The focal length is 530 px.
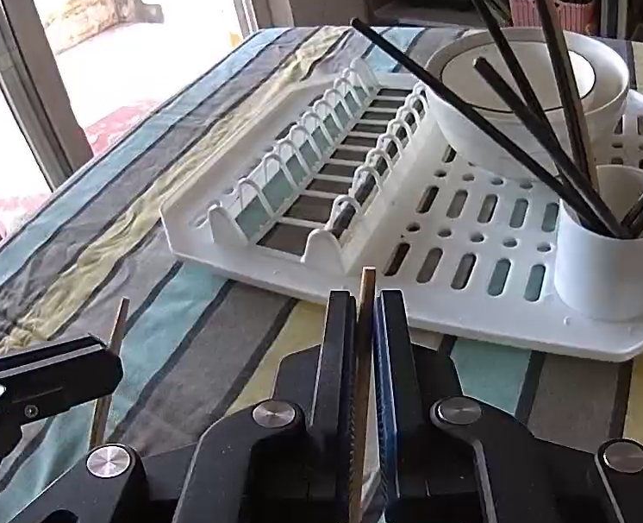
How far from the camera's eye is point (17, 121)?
3.197 ft

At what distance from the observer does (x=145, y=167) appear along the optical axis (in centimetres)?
51.0

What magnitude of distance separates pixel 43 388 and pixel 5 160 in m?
1.109

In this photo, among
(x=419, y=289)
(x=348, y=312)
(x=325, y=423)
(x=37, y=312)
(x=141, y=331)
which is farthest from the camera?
(x=37, y=312)

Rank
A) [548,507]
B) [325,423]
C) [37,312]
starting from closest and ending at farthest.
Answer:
[548,507] → [325,423] → [37,312]

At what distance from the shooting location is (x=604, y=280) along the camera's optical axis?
249 millimetres

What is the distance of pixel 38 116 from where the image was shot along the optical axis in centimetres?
98.8

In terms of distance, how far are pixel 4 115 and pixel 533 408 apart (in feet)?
3.724

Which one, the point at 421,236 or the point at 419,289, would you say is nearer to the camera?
the point at 419,289

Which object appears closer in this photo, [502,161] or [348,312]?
[348,312]

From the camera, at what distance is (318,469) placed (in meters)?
0.079

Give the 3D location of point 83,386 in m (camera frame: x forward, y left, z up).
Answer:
(0.164, 0.080, -0.044)

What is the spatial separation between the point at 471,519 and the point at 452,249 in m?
0.279

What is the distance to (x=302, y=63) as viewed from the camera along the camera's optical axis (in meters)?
0.609

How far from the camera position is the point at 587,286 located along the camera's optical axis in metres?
0.260

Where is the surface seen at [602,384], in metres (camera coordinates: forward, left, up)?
(0.253, -0.149, -0.072)

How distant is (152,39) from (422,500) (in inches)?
132.71

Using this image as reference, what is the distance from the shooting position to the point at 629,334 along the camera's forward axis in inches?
9.92

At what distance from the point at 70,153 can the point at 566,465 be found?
1179 mm

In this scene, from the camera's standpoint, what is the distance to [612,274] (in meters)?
0.244

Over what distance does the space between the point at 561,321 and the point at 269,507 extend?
0.244 metres

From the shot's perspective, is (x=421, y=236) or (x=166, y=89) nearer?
(x=421, y=236)

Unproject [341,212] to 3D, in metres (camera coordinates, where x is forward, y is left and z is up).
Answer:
(0.379, -0.014, 0.035)
